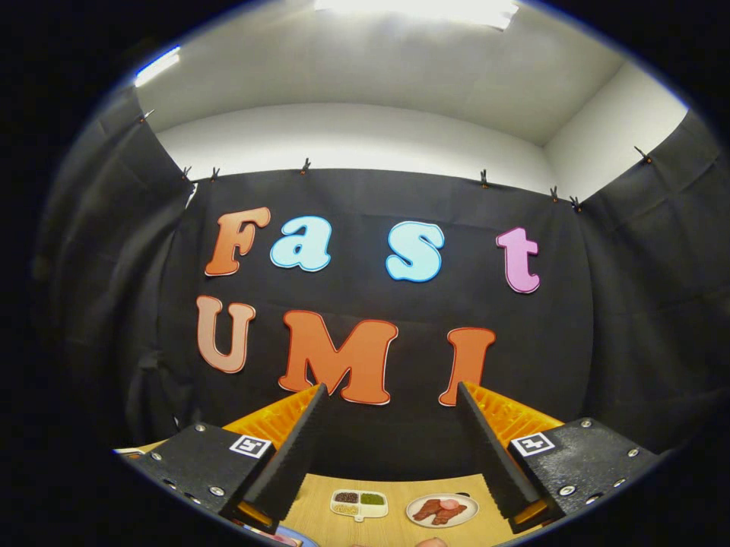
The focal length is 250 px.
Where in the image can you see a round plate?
(442, 510)

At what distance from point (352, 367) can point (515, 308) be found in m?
0.543

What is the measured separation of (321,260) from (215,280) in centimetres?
48.7

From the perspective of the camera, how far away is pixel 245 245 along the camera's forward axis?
92.1cm

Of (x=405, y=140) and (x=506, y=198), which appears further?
(x=405, y=140)

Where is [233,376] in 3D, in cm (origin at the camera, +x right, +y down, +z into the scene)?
(-49.6, 42.0, 75.4)

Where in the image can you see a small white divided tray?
(359, 503)

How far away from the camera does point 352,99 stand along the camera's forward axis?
85.78 inches

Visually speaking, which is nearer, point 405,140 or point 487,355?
point 487,355

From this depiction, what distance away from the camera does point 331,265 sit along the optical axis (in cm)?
80.9

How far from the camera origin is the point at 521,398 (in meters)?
0.549

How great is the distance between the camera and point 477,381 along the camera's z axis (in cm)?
59.7

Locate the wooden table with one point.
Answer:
(396, 524)

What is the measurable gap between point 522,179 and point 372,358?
7.486ft

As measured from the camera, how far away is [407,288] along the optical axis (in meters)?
0.735

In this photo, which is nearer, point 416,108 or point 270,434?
point 270,434

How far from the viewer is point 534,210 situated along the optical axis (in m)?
0.858

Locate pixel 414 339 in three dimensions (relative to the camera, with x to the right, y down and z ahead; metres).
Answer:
(0.135, 0.211, 0.667)

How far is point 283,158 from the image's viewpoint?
188.7 cm

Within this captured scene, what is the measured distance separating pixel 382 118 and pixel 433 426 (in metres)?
2.825
